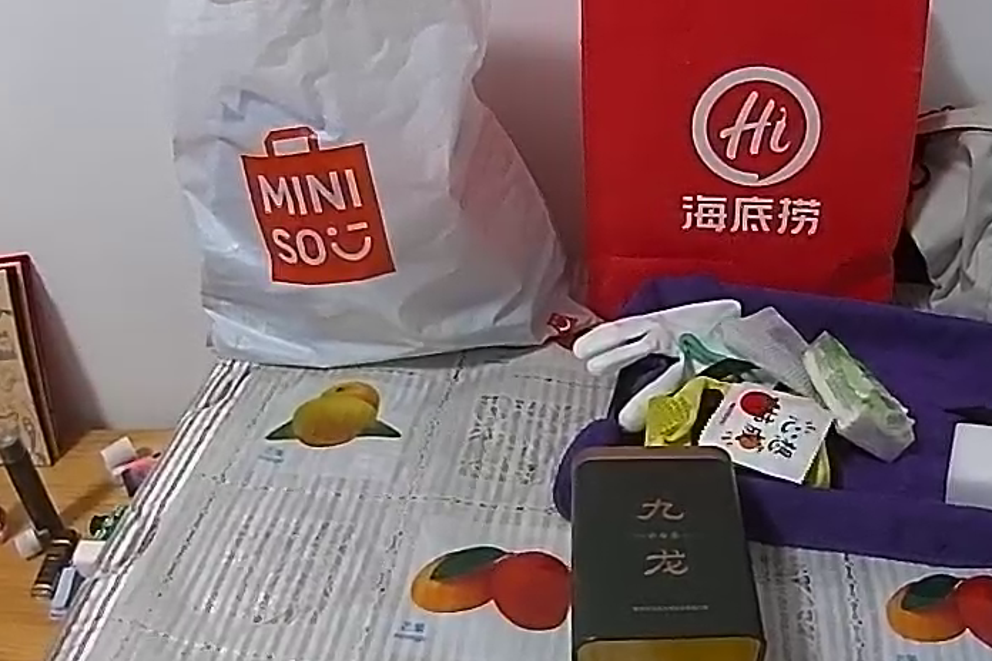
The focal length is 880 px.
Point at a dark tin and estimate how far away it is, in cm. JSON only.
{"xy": [664, 600], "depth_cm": 36.2}
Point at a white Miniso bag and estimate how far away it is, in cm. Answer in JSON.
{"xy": [341, 158], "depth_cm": 47.0}
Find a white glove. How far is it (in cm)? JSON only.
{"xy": [647, 332], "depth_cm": 55.0}
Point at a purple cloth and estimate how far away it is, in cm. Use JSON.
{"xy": [925, 507], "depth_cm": 44.6}
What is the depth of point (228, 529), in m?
0.47
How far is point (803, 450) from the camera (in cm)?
47.1
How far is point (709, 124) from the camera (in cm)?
55.0
